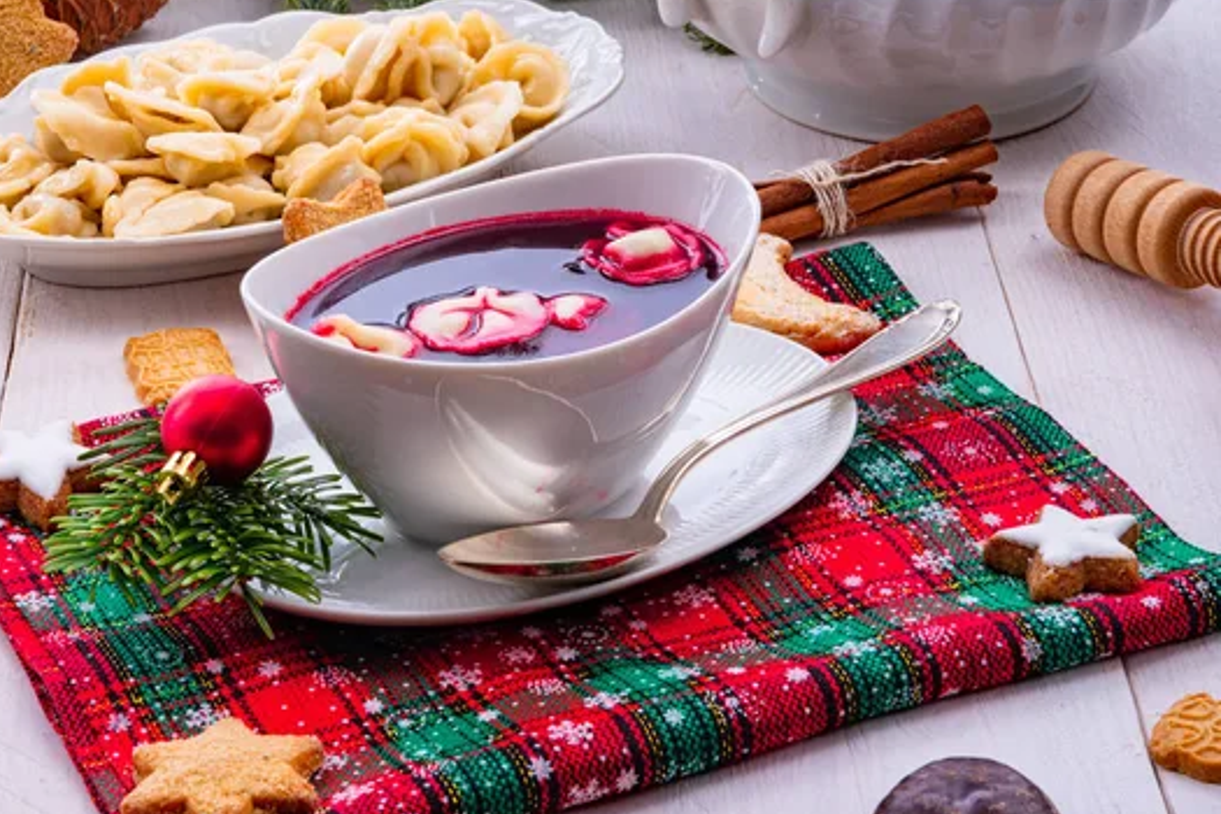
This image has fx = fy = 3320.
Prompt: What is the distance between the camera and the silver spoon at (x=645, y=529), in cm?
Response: 108.5

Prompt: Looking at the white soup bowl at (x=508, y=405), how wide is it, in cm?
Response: 15.4

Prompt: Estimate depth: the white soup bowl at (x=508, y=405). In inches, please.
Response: 41.2

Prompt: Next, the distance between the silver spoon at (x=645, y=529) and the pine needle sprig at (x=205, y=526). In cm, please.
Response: 14.4

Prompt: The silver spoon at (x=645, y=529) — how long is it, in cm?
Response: 18.0

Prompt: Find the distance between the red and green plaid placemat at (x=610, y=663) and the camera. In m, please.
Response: 1.059

